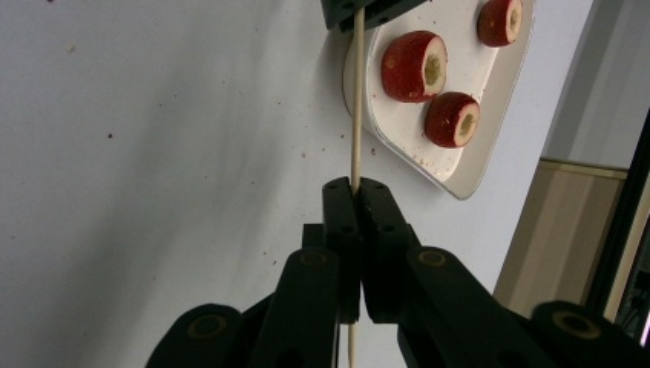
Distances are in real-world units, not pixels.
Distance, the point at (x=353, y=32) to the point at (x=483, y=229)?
9.8 in

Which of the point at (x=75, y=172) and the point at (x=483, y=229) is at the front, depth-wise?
The point at (x=75, y=172)

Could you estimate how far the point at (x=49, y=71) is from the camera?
2.9 in

